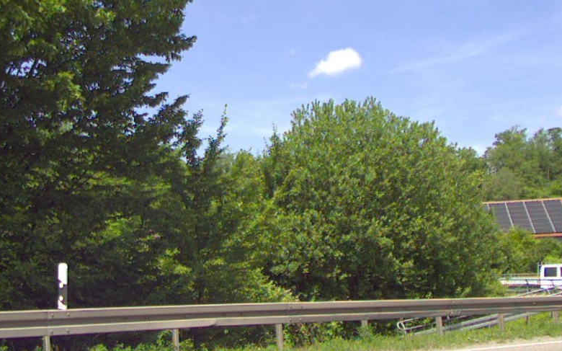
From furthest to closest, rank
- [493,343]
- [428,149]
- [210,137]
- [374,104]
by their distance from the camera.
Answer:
[374,104] > [428,149] > [210,137] > [493,343]

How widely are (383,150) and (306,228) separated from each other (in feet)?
12.1

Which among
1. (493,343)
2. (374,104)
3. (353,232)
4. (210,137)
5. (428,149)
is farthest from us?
(374,104)

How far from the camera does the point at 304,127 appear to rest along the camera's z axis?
1018 inches

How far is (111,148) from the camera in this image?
12435 millimetres

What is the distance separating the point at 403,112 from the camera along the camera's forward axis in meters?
26.9

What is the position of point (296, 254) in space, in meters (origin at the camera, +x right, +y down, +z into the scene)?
(0.45, 2.42, 23.27)

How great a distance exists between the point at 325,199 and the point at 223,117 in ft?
32.7

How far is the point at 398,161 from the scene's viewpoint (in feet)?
83.3

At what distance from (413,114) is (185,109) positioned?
15.8 metres

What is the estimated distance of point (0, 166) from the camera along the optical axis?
1123 cm

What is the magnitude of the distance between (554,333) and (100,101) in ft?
31.4

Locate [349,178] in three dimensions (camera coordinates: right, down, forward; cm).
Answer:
(206, 12, 2338)

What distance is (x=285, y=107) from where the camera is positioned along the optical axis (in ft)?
89.7

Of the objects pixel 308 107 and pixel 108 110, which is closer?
pixel 108 110

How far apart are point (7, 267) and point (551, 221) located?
71307 mm

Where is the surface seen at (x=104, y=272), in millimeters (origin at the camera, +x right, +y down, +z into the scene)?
(-3058, 1591, 11978)

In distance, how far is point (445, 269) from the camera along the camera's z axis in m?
25.6

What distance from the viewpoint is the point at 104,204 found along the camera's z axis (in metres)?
12.5

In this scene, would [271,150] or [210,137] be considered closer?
[210,137]

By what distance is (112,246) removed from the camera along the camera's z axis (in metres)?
11.8

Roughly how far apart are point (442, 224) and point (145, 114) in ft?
41.9

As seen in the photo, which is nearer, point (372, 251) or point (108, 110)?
point (108, 110)
